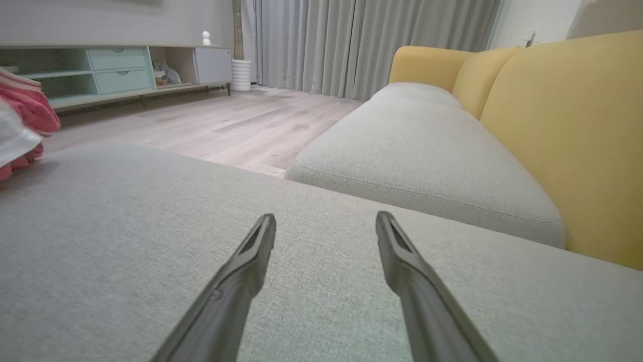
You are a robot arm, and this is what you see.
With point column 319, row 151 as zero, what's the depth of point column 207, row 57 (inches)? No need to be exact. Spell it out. Seventy-three inches
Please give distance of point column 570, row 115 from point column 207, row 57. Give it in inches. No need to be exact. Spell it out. One hundred eleven inches
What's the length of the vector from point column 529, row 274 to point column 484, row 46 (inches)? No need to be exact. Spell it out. One hundred forty-two inches
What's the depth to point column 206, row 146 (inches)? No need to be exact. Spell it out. Fifty-nine inches
